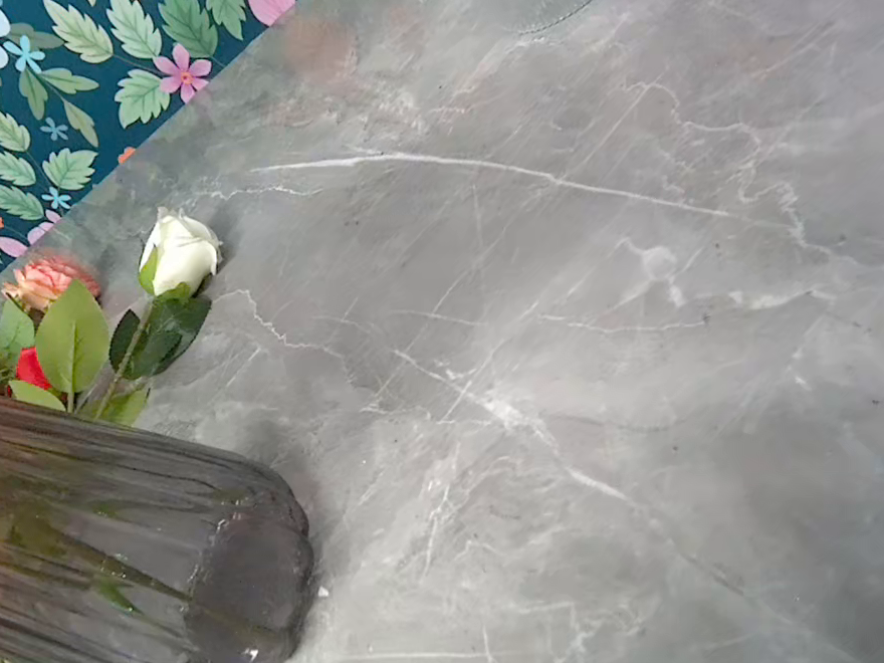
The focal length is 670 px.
[request] If someone dragged the vase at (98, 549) to the white rosebud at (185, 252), would that drag bring the object closer to the camera or farther from it?
[reply] farther
[request] Is the white rosebud too wide to fit in the gripper, which opens to 22 millimeters?
[reply] Yes
[request] To bring the vase over to the white rosebud, does the robot need to move it down or up in the image?
[reply] up
